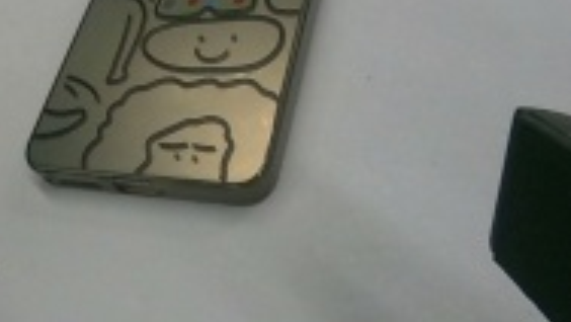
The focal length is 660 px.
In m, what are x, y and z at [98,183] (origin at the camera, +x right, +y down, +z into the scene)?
(-0.055, 0.007, 0.188)

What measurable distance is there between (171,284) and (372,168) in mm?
61

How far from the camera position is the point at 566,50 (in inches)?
7.37

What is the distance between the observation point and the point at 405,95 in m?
0.189

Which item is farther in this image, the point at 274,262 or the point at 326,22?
the point at 326,22

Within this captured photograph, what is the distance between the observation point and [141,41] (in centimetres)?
20.7

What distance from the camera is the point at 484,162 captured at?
0.567 ft

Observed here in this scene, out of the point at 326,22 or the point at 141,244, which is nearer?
the point at 141,244

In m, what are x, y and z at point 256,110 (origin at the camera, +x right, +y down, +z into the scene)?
(-0.008, -0.014, 0.184)

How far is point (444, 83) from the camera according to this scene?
0.620 ft

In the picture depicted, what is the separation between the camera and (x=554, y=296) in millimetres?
97

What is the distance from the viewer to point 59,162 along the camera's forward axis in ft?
0.617

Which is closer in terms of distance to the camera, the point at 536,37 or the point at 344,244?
the point at 344,244

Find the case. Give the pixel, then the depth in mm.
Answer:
(192, 25), 206 mm

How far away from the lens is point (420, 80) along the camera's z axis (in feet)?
0.627

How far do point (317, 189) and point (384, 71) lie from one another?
4.2cm

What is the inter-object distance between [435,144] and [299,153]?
0.118 feet

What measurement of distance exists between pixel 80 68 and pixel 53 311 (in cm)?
7.8
